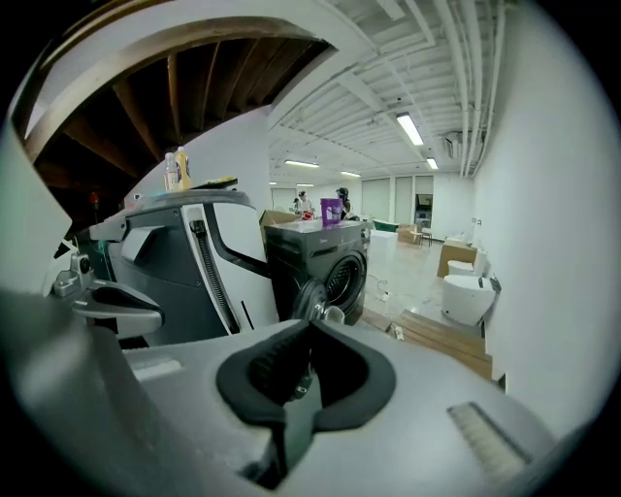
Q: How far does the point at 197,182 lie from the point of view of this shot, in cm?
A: 130.6 cm
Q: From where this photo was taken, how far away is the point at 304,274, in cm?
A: 72.3 cm
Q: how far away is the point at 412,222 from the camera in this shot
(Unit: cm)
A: 482.0 cm
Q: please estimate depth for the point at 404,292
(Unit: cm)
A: 195.3 cm
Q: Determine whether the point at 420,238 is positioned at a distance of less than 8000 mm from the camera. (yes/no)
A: Yes
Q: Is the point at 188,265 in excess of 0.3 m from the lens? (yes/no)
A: Yes
